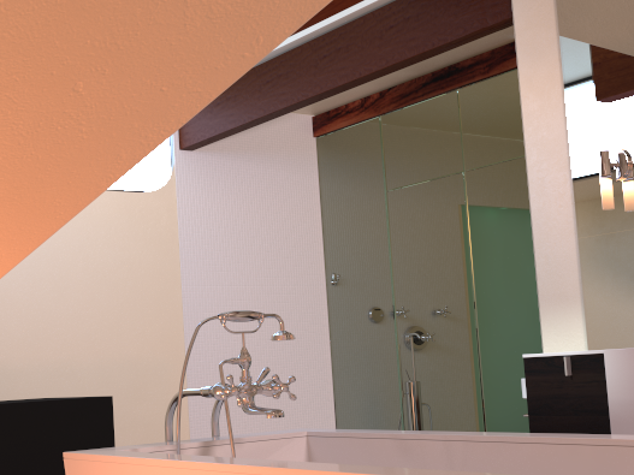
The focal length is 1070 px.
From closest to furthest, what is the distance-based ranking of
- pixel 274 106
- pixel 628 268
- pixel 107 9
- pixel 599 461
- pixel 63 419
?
1. pixel 107 9
2. pixel 599 461
3. pixel 628 268
4. pixel 63 419
5. pixel 274 106

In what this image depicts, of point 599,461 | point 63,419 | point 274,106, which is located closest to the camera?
point 599,461

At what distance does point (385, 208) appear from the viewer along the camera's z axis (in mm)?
6507

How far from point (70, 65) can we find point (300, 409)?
212 inches

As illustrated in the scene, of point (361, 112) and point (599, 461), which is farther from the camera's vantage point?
point (361, 112)

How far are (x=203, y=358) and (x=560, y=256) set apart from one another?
289 centimetres

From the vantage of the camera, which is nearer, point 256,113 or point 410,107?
point 256,113

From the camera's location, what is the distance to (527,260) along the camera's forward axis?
5554 millimetres

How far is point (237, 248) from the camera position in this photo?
6615 mm

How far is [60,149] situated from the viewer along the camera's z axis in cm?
162

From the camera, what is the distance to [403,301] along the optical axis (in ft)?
20.8

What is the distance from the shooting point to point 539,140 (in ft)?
13.6

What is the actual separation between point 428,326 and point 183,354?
1452 mm

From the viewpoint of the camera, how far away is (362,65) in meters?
5.09

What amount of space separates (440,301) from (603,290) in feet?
7.43

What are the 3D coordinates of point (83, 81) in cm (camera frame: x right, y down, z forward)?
(-33, -22, 152)

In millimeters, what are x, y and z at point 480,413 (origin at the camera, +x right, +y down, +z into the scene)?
(900, 966, 5801)

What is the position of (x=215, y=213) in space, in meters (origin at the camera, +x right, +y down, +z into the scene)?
(-0.62, -0.15, 6.56)

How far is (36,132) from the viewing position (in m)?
1.57

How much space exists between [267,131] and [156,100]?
531 centimetres

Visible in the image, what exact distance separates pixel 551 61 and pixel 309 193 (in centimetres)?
307

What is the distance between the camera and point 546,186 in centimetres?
410

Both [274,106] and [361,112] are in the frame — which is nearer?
[274,106]
